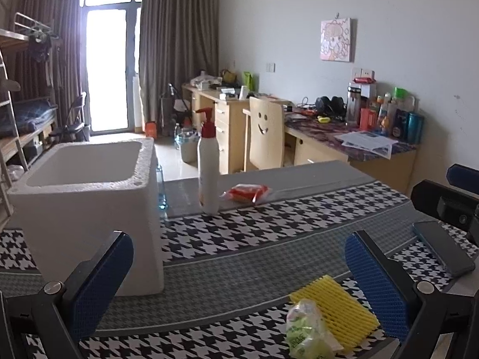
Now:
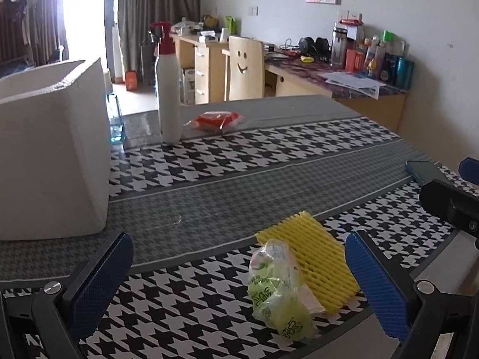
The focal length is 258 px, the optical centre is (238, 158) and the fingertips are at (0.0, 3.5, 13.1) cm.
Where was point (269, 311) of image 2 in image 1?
[303, 350]
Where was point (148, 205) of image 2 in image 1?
[198, 270]
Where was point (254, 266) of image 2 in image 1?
[291, 319]
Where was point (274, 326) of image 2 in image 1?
out of view
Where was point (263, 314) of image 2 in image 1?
[298, 352]
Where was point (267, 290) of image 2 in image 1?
[301, 336]
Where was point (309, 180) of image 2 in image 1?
[330, 248]
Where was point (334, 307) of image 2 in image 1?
[350, 346]
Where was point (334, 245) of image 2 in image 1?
[350, 300]
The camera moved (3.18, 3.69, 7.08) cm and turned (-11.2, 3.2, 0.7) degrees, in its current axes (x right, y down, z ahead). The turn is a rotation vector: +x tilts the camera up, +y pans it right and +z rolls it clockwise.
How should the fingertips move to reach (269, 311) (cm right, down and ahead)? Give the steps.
Same point in image 1: (303, 350)
Lens distortion: too large to triangulate
Estimated depth ~ 15.9 cm
Right of the camera ~ 2.2 cm
Down from the camera ~ 10.9 cm
From the fingertips = (right, down, depth) - fingertips = (2.2, 10.9, 15.9) - (0.0, 3.5, 13.1) = (2.2, 7.4, 2.8) cm
Would the fingertips close on that exact spot? no
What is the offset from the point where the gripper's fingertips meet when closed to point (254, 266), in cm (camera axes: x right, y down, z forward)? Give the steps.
Same point in image 1: (291, 319)
Lens distortion: too large to triangulate
Estimated depth ~ 20.1 cm
Right of the camera ~ 1.3 cm
Down from the camera ~ 9.0 cm
From the fingertips = (right, down, depth) - fingertips = (1.3, 9.0, 20.1) - (0.0, 3.5, 13.1) = (1.3, 5.5, 7.0) cm
Would the fingertips close on that exact spot? no
